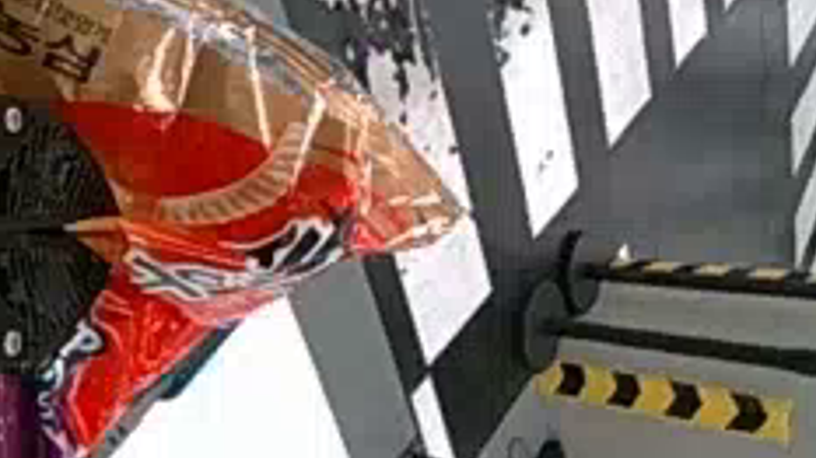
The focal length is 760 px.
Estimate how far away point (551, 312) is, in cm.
265.7
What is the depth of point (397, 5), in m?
1.96
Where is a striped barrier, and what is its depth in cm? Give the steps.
Location: (691, 403)
Opposite edges: (545, 374), (789, 423)
Apparent size = √((789 - 545)² + (423 - 374)²) = 249 px
Real size ≈ 76.8 cm
Depth = focal length × real size / apparent size = 760 × 76.8 / 249 = 234.4 cm
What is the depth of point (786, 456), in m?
2.29
